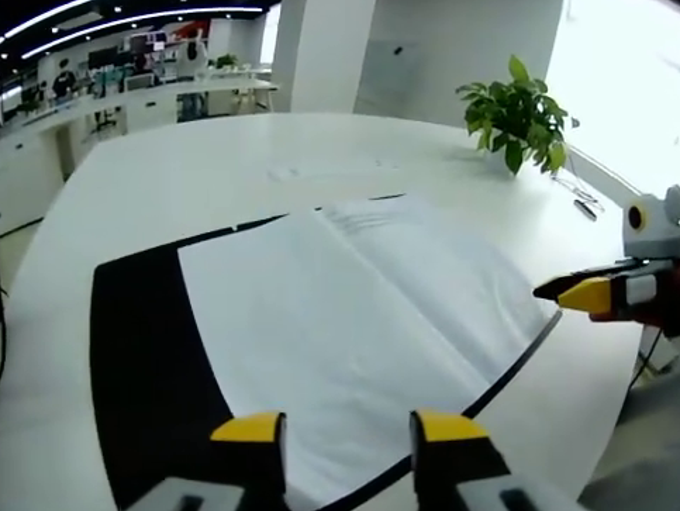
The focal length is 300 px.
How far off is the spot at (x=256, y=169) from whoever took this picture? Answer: The spot at (x=256, y=169) sits about 515 millimetres away.
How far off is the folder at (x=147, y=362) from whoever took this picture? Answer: The folder at (x=147, y=362) sits about 191 millimetres away.
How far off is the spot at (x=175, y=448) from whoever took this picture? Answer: The spot at (x=175, y=448) sits about 145 millimetres away.
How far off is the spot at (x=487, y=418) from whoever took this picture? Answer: The spot at (x=487, y=418) sits about 192 millimetres away.
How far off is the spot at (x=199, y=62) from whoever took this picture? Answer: The spot at (x=199, y=62) sits about 3212 millimetres away.
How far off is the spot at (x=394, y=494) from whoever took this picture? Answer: The spot at (x=394, y=494) sits about 143 millimetres away.
